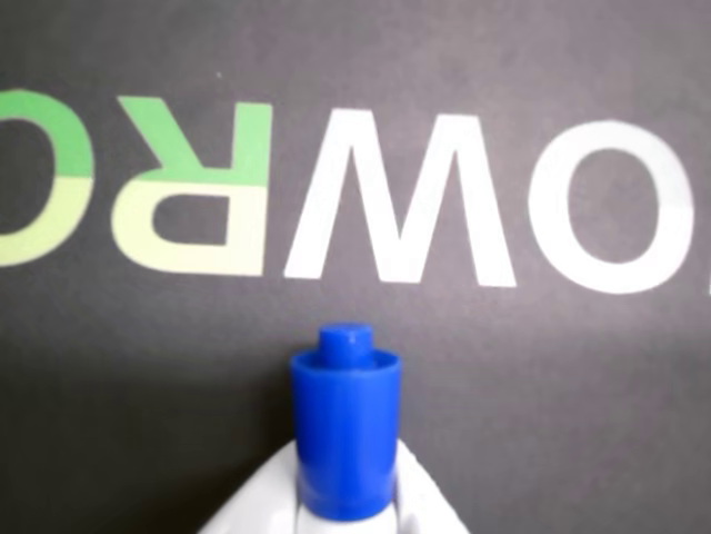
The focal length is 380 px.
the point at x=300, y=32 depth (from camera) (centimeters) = 9
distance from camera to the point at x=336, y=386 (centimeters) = 6
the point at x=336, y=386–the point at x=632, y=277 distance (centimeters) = 7
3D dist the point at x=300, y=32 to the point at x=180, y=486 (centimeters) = 10
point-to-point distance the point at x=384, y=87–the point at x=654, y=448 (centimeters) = 10
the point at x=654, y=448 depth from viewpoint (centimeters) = 9
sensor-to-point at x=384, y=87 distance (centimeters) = 9
